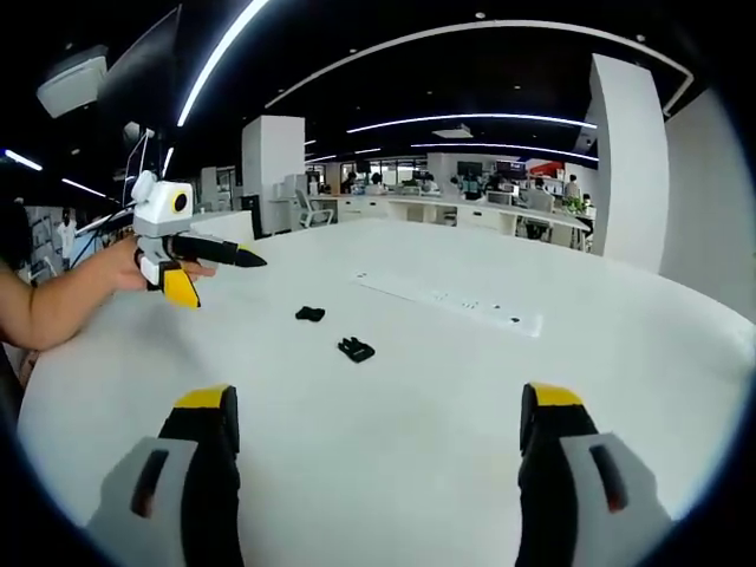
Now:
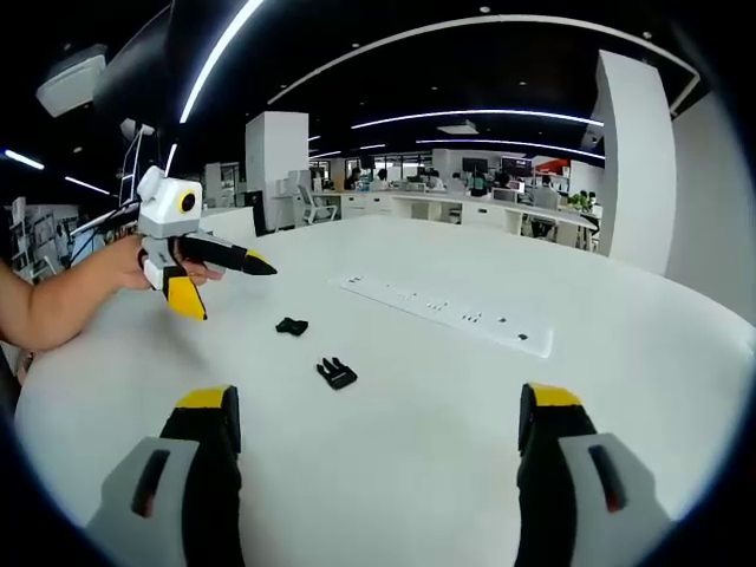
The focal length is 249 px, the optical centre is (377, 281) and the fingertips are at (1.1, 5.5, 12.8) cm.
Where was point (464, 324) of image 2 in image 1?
[463, 310]
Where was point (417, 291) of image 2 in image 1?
[421, 284]
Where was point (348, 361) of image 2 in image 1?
[365, 340]
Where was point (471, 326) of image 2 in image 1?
[469, 312]
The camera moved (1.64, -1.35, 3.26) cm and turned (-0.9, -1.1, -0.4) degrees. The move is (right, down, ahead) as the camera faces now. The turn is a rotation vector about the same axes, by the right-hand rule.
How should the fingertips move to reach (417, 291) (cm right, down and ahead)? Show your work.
Match in image 1: (421, 284)
Lens distortion: small
Corrected for the turn = (421, 284) rotated by (0.9, 1.1, 0.4) degrees = (426, 280)
Shift in y = 280 - 291 = -11 px
Pixels from centre = 280 - 281 = -1 px
Depth = (focal length × move down - pixels from centre × move ahead) / shift = (249 × (-1.35) - (-1) × 3.26) / (-11) = (-336.15 - (-3.26)) / (-11) = -332.89 / (-11) = 30.3 cm
Right of the camera = (x - centre x) × depth / focal length = (417 - 377) × 30.3 / 249 = 4.9 cm
Down from the camera = (y - centre y) × depth / focal length = (291 - 281) × 30.3 / 249 = 1.2 cm
From the fingertips = (right, down, depth) - fingertips = (4.9, 1.2, 30.3) - (1.1, 5.5, 12.8) = (3.8, -4.3, 17.5) cm
Between the fingers? no
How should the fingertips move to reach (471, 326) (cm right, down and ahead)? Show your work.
Match in image 1: (469, 312)
Lens distortion: too large to triangulate
Estimated depth ≈ 23.2 cm
Right of the camera ≈ 9.4 cm
Down from the camera ≈ 4.5 cm
From the fingertips = (right, down, depth) - fingertips = (9.4, 4.5, 23.2) - (1.1, 5.5, 12.8) = (8.3, -1.0, 10.4) cm
Between the fingers? no
